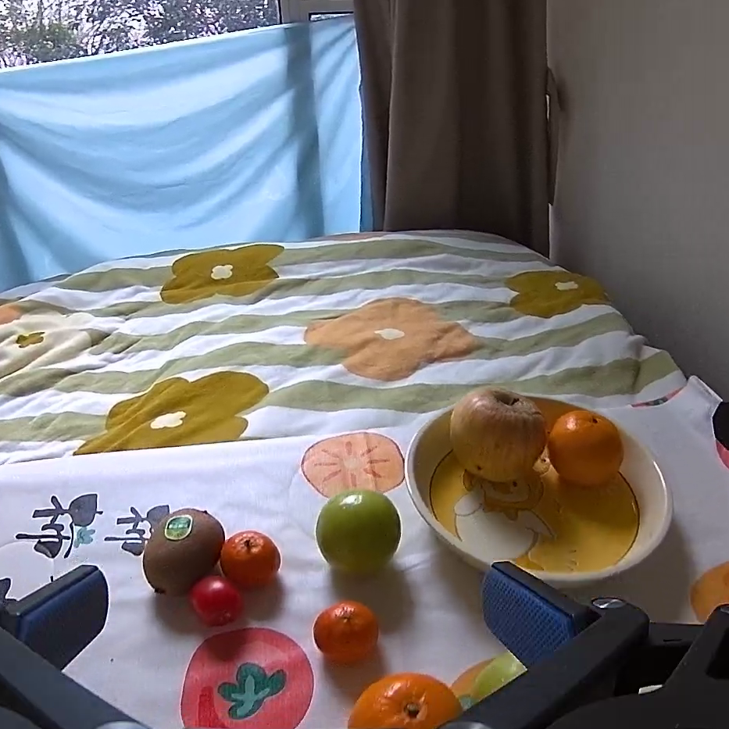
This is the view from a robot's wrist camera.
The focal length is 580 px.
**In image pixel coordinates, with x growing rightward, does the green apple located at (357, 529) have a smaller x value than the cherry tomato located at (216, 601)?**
no

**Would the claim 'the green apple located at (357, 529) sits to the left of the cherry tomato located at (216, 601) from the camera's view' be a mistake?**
yes

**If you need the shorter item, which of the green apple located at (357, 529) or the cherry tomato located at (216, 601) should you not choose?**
the green apple

